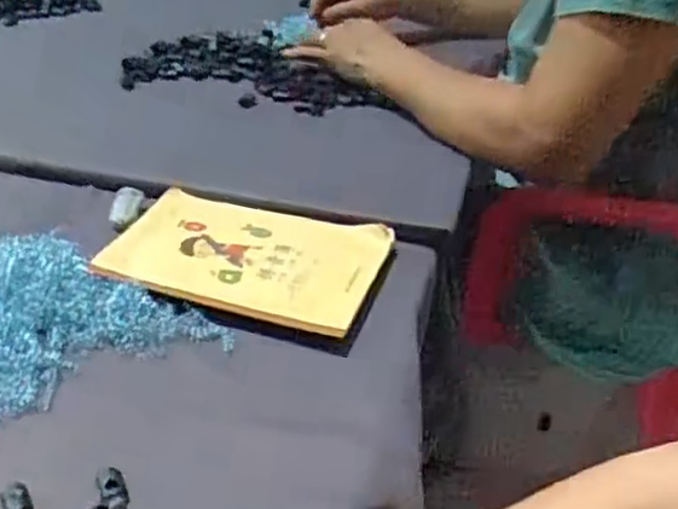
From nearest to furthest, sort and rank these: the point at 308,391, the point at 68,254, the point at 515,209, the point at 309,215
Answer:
1. the point at 308,391
2. the point at 68,254
3. the point at 309,215
4. the point at 515,209

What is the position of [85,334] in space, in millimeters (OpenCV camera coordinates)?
(-181, 57, 544)

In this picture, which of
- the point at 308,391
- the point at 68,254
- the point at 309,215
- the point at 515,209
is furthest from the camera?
the point at 515,209

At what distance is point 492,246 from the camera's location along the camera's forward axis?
838mm

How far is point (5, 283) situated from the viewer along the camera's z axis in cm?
55.4

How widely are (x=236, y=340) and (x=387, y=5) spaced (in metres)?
0.62

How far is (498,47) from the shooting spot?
112.5 cm

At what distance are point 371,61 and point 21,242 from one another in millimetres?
467

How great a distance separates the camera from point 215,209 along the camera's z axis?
68.9 centimetres

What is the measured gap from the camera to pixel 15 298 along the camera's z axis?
547mm

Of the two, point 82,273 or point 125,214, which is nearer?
point 82,273

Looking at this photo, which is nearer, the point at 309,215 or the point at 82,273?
the point at 82,273

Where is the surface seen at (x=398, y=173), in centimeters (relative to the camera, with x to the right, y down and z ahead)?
(10.3, -14.4, 142.0)

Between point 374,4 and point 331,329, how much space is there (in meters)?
0.61

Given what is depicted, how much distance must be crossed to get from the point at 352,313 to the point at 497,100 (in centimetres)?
31.0

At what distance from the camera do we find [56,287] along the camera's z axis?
56.6 centimetres

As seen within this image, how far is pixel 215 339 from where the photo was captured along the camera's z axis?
558mm

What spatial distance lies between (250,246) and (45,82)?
34.76 inches

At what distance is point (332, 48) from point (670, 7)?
36.7cm

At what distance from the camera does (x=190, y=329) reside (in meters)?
0.56

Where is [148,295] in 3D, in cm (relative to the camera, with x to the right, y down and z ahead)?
(-14.3, 3.1, 57.9)

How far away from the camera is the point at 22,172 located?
74.6cm
